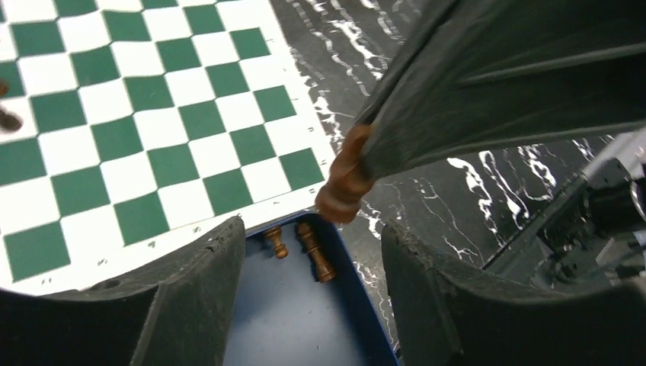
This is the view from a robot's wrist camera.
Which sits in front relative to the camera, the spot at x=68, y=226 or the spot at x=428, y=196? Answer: spot at x=68, y=226
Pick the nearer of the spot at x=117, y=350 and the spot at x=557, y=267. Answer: spot at x=117, y=350
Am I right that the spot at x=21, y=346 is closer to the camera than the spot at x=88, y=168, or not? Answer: Yep.
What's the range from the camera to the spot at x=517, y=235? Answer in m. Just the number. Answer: 0.382
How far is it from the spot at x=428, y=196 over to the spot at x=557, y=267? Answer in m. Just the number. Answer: 0.177
